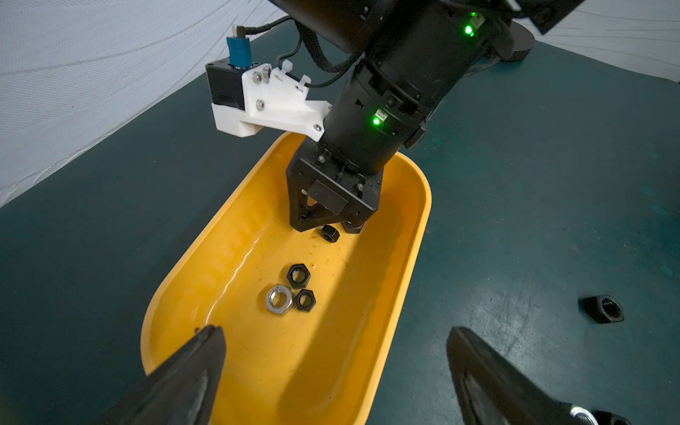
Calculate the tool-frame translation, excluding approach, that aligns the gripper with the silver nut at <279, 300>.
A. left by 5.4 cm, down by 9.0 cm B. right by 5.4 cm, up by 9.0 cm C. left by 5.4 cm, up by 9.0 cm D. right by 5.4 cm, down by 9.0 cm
A
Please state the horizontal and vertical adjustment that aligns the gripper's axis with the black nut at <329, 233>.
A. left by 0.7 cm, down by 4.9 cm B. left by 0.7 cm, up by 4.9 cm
A
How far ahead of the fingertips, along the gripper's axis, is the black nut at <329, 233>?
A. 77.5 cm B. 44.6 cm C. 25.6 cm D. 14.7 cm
D
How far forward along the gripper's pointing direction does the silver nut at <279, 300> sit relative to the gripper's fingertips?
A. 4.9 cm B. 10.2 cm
B
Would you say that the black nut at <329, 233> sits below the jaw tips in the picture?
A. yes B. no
B
